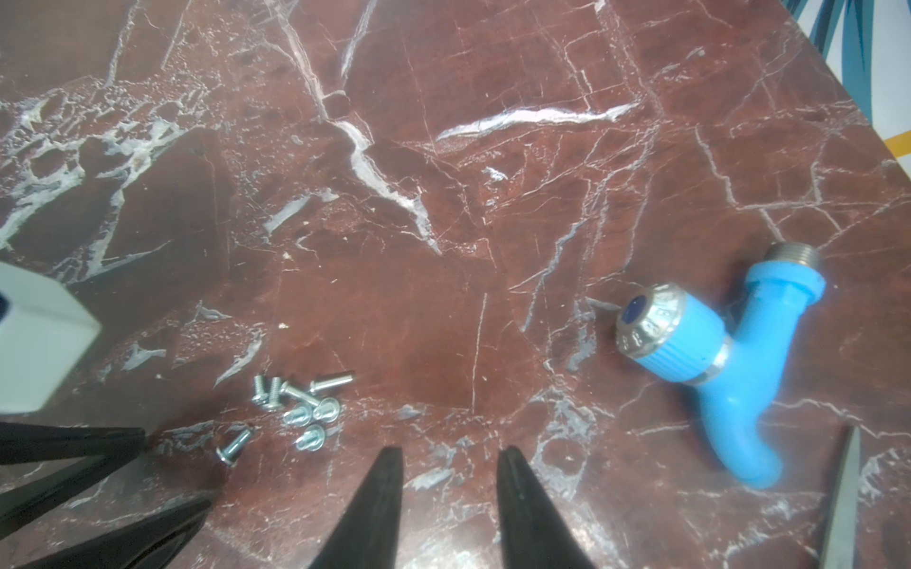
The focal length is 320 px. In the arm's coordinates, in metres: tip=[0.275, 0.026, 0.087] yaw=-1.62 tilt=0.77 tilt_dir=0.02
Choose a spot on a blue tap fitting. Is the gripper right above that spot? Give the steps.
Blue tap fitting: at (706, 355)
Going straight down, the gripper lands at: (458, 430)
Offset right in the picture ≈ 0.107 m
Offset up in the picture ≈ 0.033 m
Picture right, in the arm's axes = (cos(yaw), sin(yaw)) = (cos(-1.62), sin(-1.62)) = (-0.049, -0.999)
Picture up, in the arm's axes = (-sin(yaw), cos(yaw)) = (0.999, -0.049)
Move = offset right · picture right + offset up · picture up = 0.107 · (-0.049, -0.999) + 0.033 · (0.999, -0.049) = (0.028, -0.109) m
New position = tip + move = (0.275, 0.026) + (0.028, -0.109) = (0.303, -0.083) m
Length of the move = √(0.028² + (-0.109)²) = 0.113 m
Lined up (within 0.02 m)? 0.113 ≥ 0.02, so no
